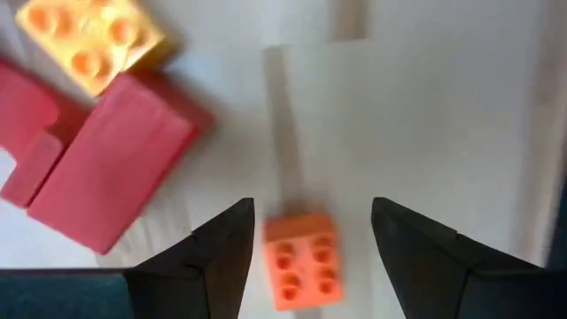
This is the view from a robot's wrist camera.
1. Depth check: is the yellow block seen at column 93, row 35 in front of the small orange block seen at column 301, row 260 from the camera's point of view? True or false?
true
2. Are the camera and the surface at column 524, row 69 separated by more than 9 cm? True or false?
true
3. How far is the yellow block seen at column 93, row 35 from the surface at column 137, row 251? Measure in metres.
0.094 m
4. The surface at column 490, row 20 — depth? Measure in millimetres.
120 mm
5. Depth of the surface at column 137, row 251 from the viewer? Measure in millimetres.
135 mm
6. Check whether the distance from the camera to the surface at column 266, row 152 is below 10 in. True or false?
true
